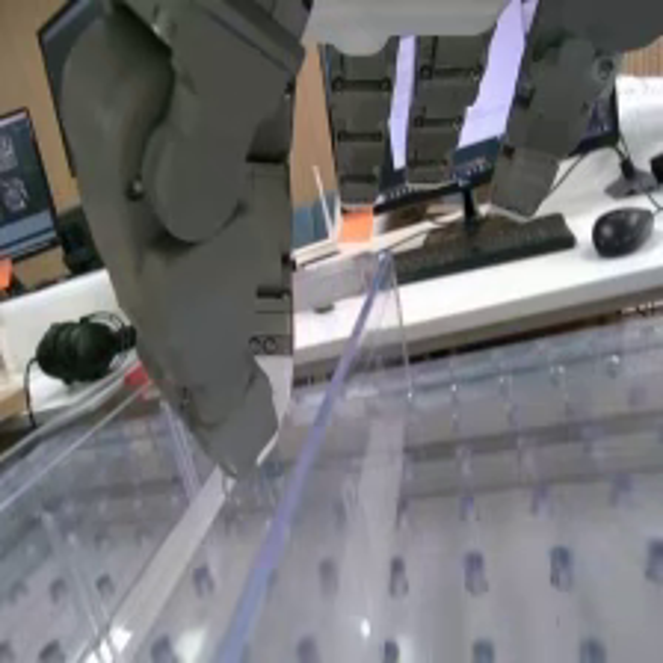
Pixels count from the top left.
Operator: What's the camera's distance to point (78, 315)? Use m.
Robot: Approximately 0.978 metres.
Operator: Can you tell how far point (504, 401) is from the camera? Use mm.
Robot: Approximately 199 millimetres.
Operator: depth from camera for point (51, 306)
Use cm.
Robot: Approximately 100.2 centimetres.
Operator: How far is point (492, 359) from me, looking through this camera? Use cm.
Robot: Approximately 23.1 centimetres.
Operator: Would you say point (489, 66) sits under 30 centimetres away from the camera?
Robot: Nope.
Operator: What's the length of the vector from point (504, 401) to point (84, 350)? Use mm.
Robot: Approximately 750 millimetres.
